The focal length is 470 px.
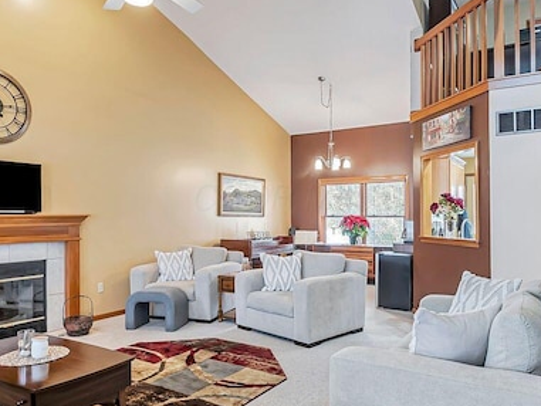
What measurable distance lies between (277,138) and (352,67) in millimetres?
2676

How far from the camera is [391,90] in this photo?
728 centimetres

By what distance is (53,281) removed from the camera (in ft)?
17.7

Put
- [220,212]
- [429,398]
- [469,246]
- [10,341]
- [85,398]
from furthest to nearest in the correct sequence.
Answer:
1. [220,212]
2. [469,246]
3. [10,341]
4. [85,398]
5. [429,398]

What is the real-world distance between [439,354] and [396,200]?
21.4 ft

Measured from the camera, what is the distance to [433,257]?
208 inches

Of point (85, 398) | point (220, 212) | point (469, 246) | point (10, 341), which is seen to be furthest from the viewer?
point (220, 212)

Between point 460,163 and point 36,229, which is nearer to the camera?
point 36,229

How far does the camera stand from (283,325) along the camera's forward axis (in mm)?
4840

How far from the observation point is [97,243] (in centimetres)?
585

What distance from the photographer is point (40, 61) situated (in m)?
5.33

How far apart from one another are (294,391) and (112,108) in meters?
4.24

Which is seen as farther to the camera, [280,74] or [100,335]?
[280,74]

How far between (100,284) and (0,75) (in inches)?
102

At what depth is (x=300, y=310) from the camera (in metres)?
4.61

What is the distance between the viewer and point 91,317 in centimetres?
541

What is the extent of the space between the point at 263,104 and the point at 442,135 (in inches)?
162

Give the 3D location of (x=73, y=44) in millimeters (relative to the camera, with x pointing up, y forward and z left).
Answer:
(1877, 5628, 2334)

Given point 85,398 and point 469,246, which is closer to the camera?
point 85,398

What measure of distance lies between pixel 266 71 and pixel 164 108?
1770mm

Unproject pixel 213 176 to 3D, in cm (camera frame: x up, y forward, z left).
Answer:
(42, 757, 90)

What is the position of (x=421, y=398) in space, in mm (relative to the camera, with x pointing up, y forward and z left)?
(-825, 1985, -637)

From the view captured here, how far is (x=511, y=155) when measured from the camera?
14.1 ft
